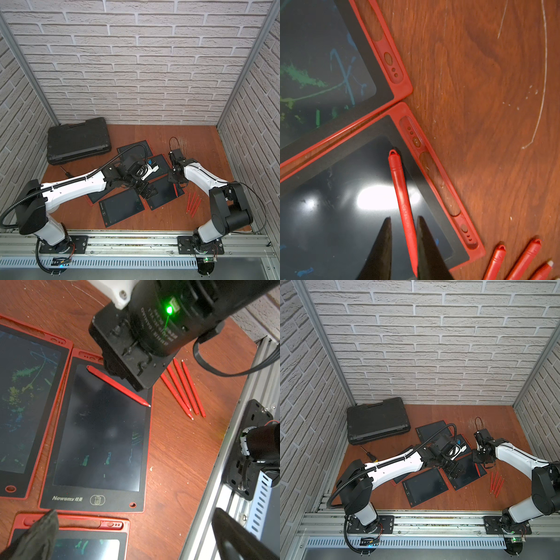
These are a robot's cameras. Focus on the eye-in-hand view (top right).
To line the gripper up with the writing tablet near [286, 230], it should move 11 cm left and 4 cm down.
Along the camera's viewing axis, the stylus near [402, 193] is 13 cm out.
